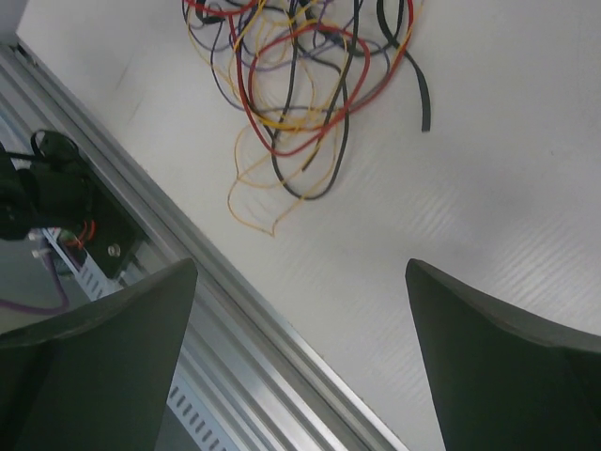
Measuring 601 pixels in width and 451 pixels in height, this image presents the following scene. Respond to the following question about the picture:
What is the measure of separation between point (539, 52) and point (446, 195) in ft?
0.352

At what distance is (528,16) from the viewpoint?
237mm

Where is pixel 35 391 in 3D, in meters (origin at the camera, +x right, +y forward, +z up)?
(-0.046, 0.063, -0.028)

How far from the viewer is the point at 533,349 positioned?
6.9cm

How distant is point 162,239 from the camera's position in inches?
14.66

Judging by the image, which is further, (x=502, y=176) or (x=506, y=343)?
(x=502, y=176)

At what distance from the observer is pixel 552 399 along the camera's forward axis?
6.4 centimetres

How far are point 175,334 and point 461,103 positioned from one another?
0.777ft

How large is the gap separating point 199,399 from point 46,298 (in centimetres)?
26.0

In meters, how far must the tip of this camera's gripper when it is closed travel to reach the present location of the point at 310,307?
0.165

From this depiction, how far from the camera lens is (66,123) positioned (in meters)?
0.436

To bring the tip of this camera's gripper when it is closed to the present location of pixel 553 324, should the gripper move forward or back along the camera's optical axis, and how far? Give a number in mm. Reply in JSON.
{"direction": "back", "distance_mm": 64}

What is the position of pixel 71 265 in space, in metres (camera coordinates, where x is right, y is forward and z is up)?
(-0.277, 0.437, -0.042)

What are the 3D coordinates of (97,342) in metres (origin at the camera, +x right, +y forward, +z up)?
(-0.046, 0.081, -0.025)

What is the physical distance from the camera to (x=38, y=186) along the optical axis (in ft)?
1.131

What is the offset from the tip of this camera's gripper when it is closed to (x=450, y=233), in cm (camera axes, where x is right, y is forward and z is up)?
(10.7, 11.1, 1.5)

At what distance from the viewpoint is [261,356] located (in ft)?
1.077

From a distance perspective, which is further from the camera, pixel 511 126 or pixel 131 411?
pixel 511 126

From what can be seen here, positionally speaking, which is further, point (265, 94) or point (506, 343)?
point (265, 94)

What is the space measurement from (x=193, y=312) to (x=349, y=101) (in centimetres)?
24.2

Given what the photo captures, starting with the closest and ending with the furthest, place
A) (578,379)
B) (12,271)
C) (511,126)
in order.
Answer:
(578,379) → (511,126) → (12,271)

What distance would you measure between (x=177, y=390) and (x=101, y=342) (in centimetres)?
32.7

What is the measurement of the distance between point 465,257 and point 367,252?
7.0 cm

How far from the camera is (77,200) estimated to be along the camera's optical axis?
15.00 inches

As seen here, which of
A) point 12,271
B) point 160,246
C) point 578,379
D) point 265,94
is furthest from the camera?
point 12,271

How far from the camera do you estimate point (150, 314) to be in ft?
0.356

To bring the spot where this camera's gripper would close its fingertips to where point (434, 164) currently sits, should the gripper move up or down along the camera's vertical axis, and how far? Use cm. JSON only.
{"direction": "up", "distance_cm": 6.5}
